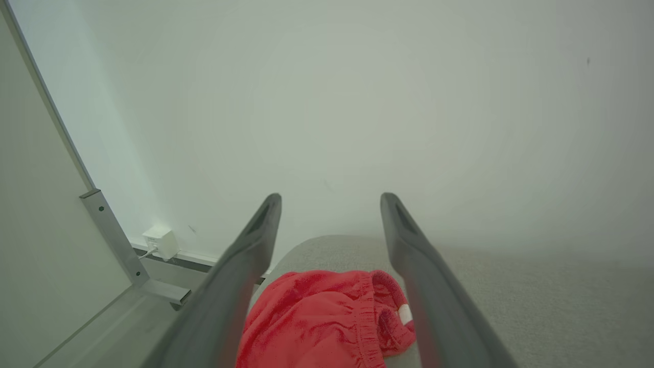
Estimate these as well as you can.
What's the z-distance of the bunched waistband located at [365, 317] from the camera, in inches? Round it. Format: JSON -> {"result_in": 9}
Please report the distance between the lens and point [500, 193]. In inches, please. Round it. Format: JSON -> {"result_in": 17}
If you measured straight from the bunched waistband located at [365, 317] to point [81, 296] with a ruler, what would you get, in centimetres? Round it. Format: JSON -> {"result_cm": 78}
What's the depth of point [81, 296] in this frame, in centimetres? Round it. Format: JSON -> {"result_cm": 60}
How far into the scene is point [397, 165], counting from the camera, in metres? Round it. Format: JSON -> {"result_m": 0.47}
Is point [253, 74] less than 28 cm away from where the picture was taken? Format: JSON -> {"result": false}
